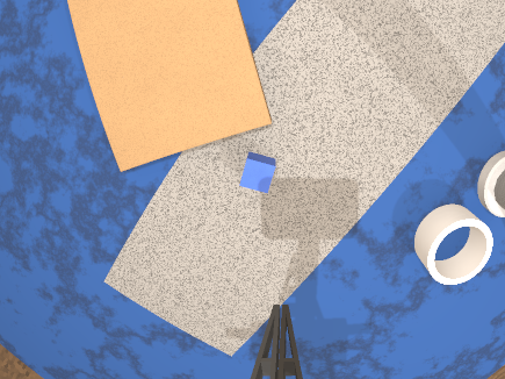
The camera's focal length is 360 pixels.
* **hand-cam up/down offset from the tool axis to the box at (163, 37):** 11 cm up
* **fingertip advance needed to reach pixel (444, 9):** 31 cm
* **the roll of tape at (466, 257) from gripper fingertips:** 40 cm
* **fingertips → the block at (258, 172):** 25 cm
